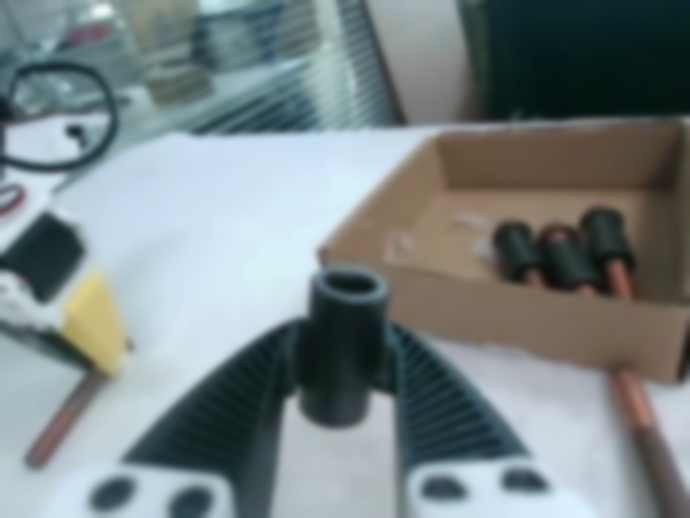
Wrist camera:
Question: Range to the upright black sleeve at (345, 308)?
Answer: 113 millimeters.

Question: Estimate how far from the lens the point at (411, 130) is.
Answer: 498 millimeters.

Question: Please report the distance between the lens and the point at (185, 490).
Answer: 73 millimeters.

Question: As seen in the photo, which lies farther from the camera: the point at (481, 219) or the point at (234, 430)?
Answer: The point at (481, 219).

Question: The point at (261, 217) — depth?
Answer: 402 millimeters.

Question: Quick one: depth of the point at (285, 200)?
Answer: 422 millimeters.

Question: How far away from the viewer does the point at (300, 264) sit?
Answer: 323 millimeters.

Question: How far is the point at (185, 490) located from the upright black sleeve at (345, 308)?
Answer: 52 millimeters.

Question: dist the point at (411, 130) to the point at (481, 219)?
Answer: 222 millimeters.

